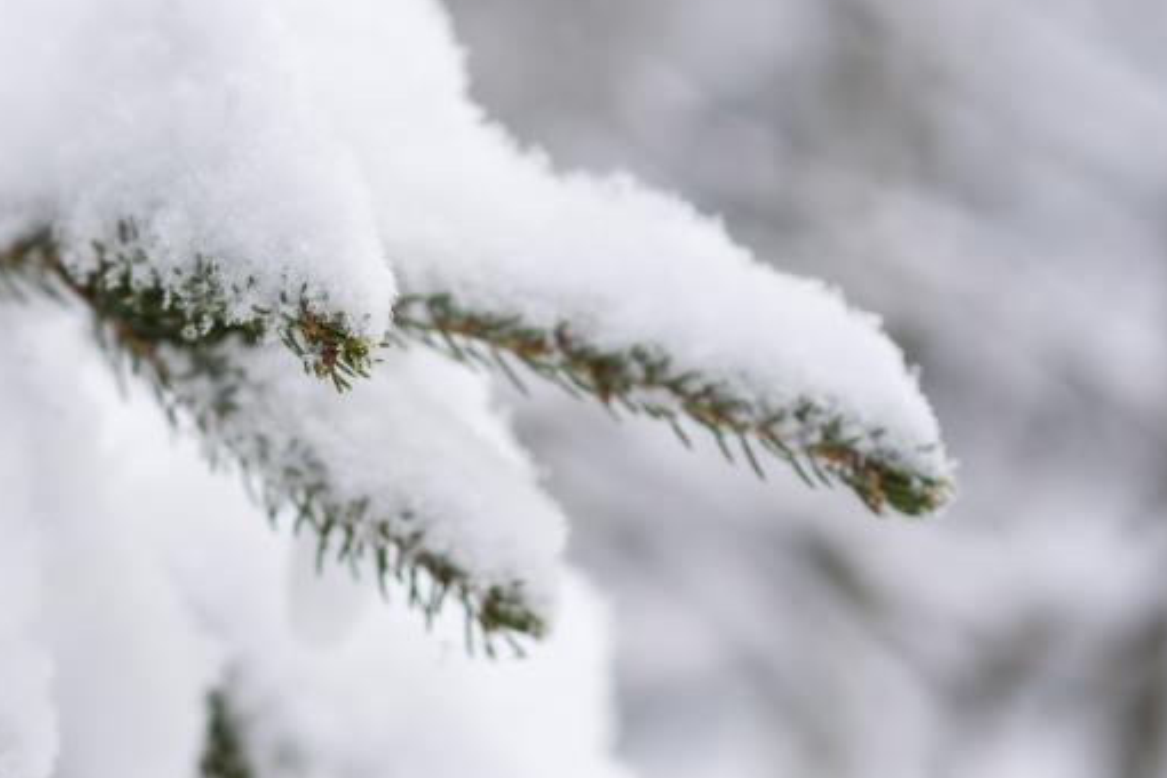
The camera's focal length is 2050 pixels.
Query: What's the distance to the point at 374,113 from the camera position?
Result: 379 millimetres.
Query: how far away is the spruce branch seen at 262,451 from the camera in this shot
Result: 357 millimetres.
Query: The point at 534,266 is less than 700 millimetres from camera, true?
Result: Yes.
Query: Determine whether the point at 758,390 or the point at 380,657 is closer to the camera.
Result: The point at 758,390.
